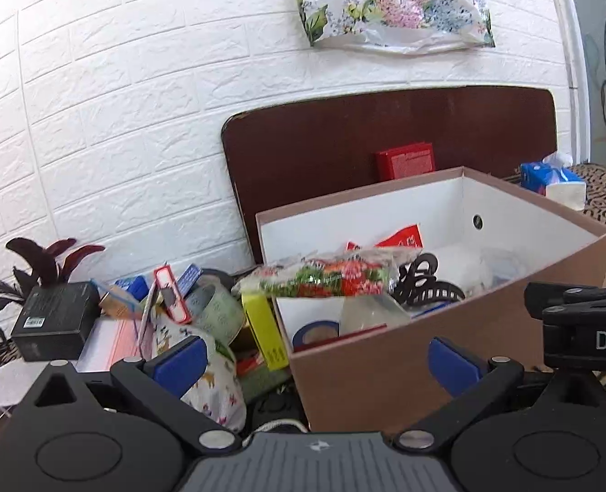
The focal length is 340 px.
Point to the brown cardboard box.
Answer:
[376, 382]

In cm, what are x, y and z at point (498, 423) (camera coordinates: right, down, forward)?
(4.2, 3.8, 5.8)

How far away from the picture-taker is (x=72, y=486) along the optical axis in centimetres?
3.9

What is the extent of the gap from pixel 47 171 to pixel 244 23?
34.7 cm

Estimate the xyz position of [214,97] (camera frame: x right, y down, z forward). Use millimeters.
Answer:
(-127, -211, 442)

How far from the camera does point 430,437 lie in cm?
6.0

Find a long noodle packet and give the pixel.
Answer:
(331, 277)

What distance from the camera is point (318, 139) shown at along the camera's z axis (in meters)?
0.49

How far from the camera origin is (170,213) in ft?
1.52

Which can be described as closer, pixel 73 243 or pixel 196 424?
pixel 196 424

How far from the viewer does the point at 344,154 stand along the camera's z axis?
0.51 m

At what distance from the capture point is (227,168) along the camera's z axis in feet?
1.54

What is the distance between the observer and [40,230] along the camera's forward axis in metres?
0.38

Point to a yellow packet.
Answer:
(262, 334)

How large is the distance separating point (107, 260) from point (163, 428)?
45.4 cm

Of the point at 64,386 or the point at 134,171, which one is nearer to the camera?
the point at 64,386

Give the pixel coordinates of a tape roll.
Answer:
(212, 302)

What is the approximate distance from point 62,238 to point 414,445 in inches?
19.87

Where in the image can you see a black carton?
(55,325)

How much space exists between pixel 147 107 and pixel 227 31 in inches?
6.21

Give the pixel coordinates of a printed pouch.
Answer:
(216, 375)

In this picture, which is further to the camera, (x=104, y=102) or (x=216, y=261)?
(x=216, y=261)

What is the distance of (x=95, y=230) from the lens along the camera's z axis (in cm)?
42.1
